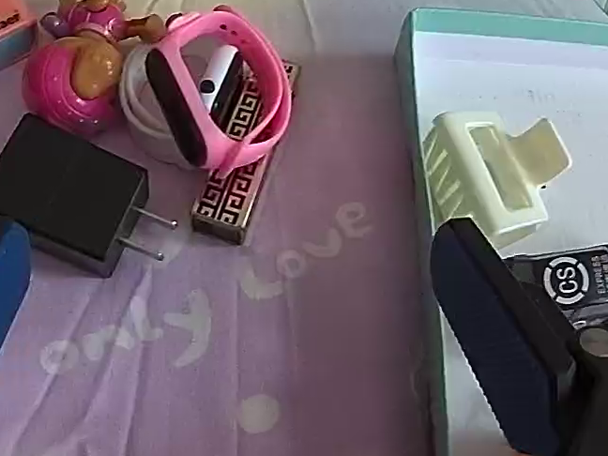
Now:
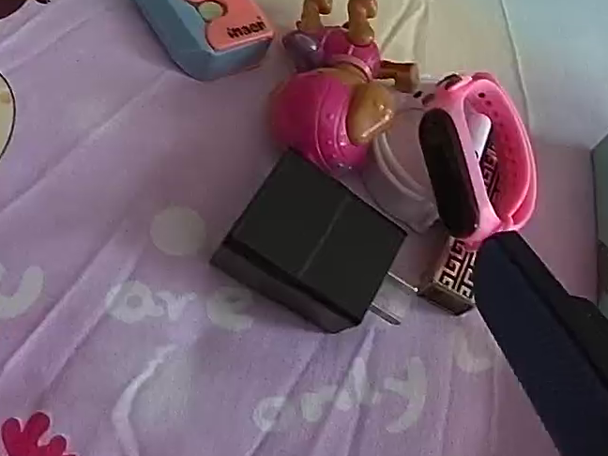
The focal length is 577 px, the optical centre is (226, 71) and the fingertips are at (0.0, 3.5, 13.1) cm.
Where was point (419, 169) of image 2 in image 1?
[157, 109]
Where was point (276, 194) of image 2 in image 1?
[12, 158]
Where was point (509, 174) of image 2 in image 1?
[264, 96]
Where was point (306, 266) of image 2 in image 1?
[42, 217]
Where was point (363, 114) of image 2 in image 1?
[82, 71]
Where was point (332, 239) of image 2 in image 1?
[66, 188]
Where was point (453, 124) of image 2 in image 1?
[165, 58]
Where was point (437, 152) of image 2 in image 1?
[161, 88]
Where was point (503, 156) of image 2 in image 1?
[257, 79]
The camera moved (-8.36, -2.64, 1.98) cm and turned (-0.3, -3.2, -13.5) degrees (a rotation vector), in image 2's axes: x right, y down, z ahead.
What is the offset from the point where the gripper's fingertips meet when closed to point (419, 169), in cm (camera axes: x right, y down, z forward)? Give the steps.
Match in image 1: (157, 109)
Lens distortion: small
Corrected for the turn = (157, 109) rotated by (0.3, 3.2, 13.5) degrees = (183, 93)
Shift in x = 183 - 419 = -236 px
Pixels from centre = 183 - 226 = -43 px
Depth = (focal length * move right - pixels from centre * move ahead) / shift = (577 * (-8.36) - (-43) * 1.98) / (-236) = (-4823.72 - (-85.14)) / (-236) = -4738.58 / (-236) = 20.1 cm
Right of the camera ~ 7.1 cm
Down from the camera ~ 3.6 cm
From the fingertips = (right, down, depth) - fingertips = (7.1, 3.6, 20.1) - (0.0, 3.5, 13.1) = (7.1, 0.1, 7.0) cm
Between the fingers? no
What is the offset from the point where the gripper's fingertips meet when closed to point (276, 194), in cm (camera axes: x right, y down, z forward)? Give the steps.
Match in image 1: (12, 158)
Lens distortion: large, but it has little effect on this depth
Corrected for the turn = (12, 158) rotated by (0.3, 3.2, 13.5) degrees = (34, 106)
Shift in x = 34 - 276 = -242 px
Pixels from centre = 34 - 226 = -192 px
Depth = (focal length * move right - pixels from centre * move ahead) / shift = (577 * (-8.36) - (-192) * 1.98) / (-242) = (-4823.72 - (-380.16)) / (-242) = -4443.56 / (-242) = 18.4 cm
Right of the camera = (x - centre x) * depth / focal length = (276 - 226) * 18.4 / 577 = 1.6 cm
Down from the camera = (y - centre y) * depth / focal length = (194 - 71) * 18.4 / 577 = 3.9 cm
From the fingertips = (right, down, depth) - fingertips = (1.6, 3.9, 18.4) - (0.0, 3.5, 13.1) = (1.6, 0.4, 5.3) cm
Between the fingers? no
